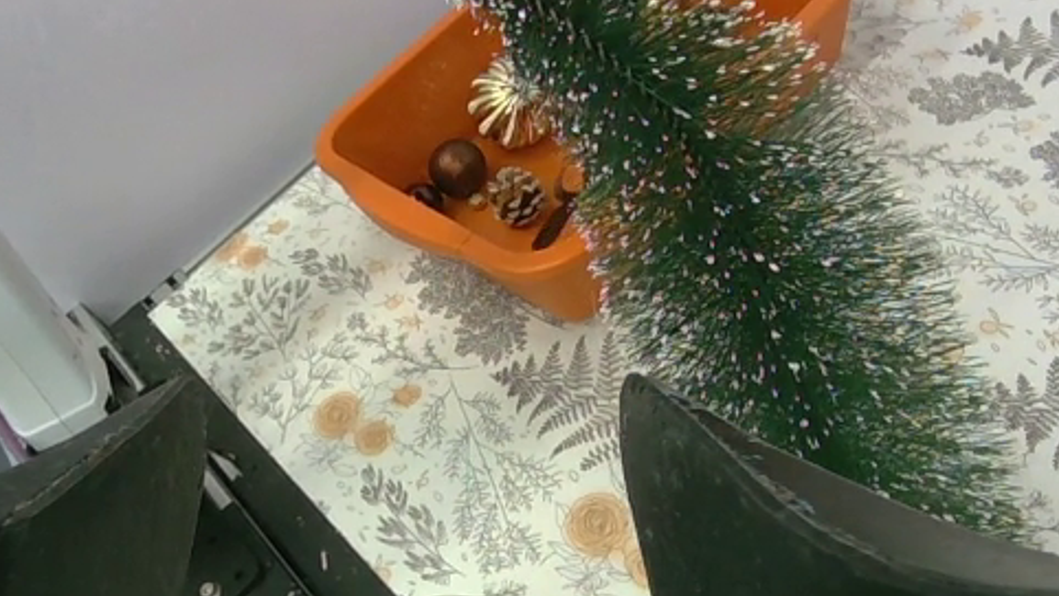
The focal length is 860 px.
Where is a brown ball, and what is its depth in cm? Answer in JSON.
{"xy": [455, 166], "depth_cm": 69.9}
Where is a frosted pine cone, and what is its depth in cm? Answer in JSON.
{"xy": [508, 122], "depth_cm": 70.2}
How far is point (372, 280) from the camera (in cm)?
71.5
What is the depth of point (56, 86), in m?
0.75
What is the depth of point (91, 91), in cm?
77.3
